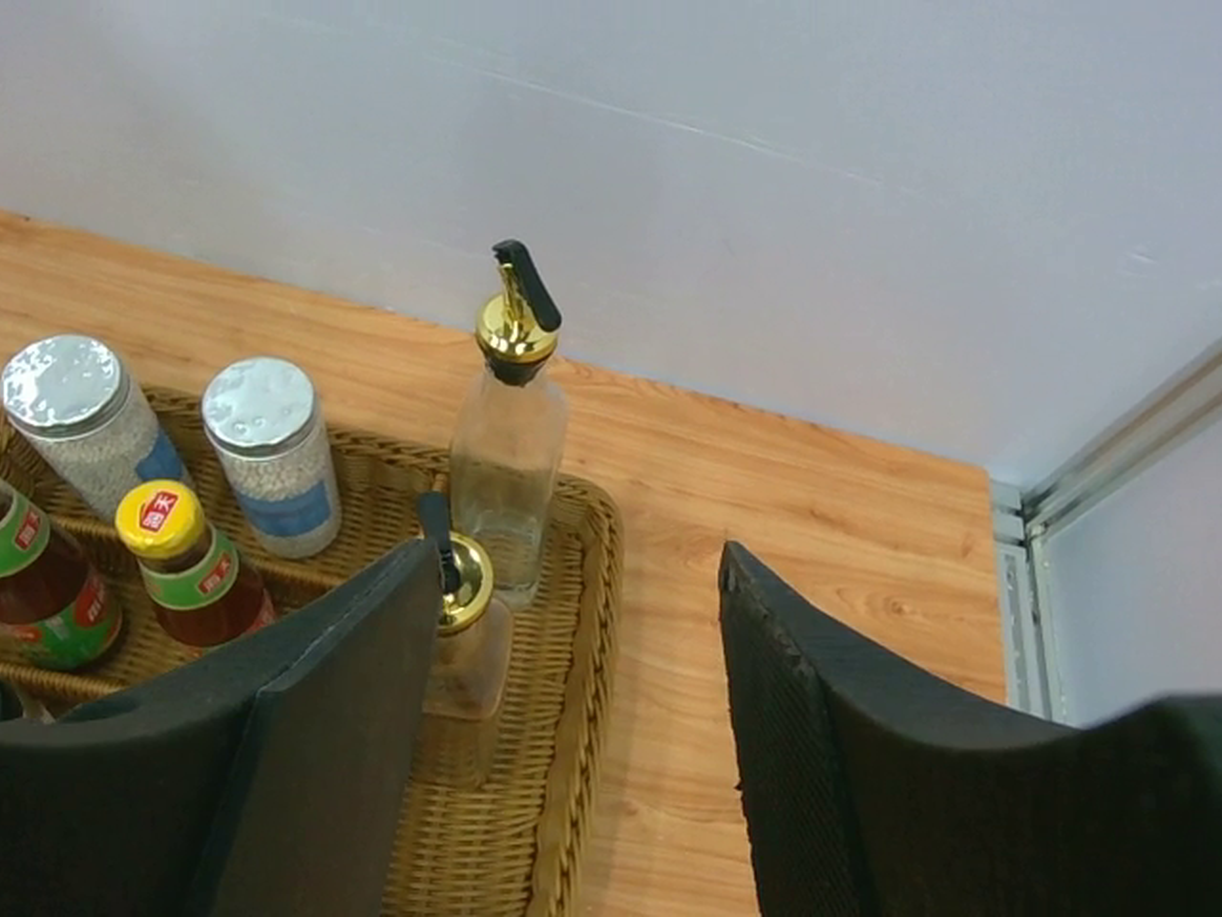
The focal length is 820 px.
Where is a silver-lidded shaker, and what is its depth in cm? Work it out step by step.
Location: (258, 402)
Opposite edges: (226, 470), (327, 445)
Apparent size = √((327 − 226)² + (470 − 445)²) = 104 px
Real size ≈ 5.4 cm
Distance from the camera = focal length × real size / apparent size = 820 × 5.4 / 104 = 42.6 cm
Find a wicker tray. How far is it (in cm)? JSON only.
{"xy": [489, 841], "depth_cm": 47.5}
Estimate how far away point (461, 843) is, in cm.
47.2
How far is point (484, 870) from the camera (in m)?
0.464
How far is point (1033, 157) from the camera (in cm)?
46.6
